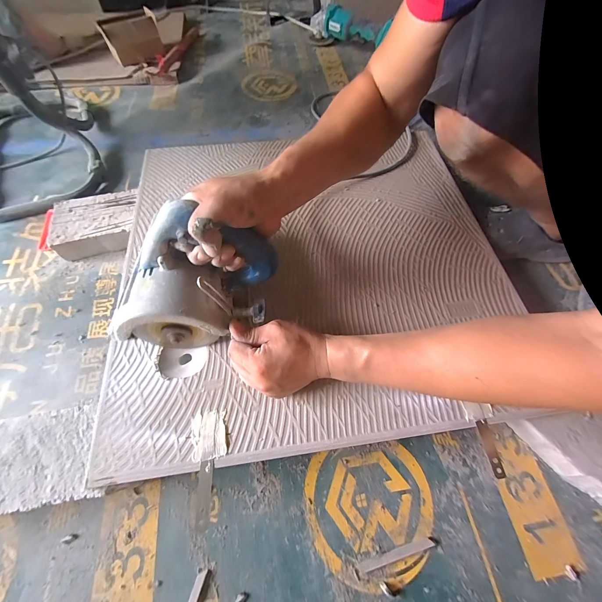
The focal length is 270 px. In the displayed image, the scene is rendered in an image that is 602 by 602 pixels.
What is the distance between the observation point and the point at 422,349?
0.866 ft

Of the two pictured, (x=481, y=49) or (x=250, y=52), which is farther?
(x=250, y=52)

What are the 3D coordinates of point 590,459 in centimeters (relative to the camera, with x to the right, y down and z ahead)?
(34.3, 18.8, 32.1)

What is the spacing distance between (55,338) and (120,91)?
0.706m

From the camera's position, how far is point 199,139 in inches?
26.01

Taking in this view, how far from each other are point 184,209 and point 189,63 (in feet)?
2.866

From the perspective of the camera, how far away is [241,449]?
31.6cm

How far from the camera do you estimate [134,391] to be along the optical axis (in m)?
0.342

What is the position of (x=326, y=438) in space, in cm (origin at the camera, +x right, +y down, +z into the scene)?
(3.0, 16.4, 32.3)

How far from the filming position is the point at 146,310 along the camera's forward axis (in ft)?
0.904

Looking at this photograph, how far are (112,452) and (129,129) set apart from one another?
0.718 meters

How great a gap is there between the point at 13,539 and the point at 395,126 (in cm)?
68.0

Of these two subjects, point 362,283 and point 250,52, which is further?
point 250,52

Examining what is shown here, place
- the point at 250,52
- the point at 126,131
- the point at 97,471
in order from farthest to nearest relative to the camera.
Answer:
the point at 250,52 → the point at 126,131 → the point at 97,471

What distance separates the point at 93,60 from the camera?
78.5 centimetres

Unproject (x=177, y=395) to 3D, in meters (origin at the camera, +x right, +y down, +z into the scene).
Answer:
(-0.155, 0.118, 0.341)

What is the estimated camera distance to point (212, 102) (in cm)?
74.2

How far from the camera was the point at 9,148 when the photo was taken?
2.023 ft

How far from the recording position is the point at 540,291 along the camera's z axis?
489mm

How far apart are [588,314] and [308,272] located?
30.7 centimetres

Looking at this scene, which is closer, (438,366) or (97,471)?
(438,366)

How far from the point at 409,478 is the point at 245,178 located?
0.409 metres

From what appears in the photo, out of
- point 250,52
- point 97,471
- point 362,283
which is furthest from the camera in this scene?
point 250,52
